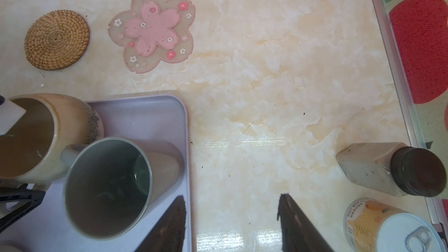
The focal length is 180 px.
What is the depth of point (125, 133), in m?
0.28
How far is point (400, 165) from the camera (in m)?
0.18
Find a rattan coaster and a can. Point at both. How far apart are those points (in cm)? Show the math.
Rattan coaster: at (57, 36), depth: about 31.6 cm
Can: at (395, 240), depth: about 20.0 cm
Difference across the image: about 54.2 cm
Depth difference = 31.6 - 20.0 = 11.6 cm
Straight-line distance = sqrt(difference across the image^2 + depth difference^2) = sqrt(54.2^2 + 11.6^2) = 55.4 cm
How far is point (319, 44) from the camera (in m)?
0.32
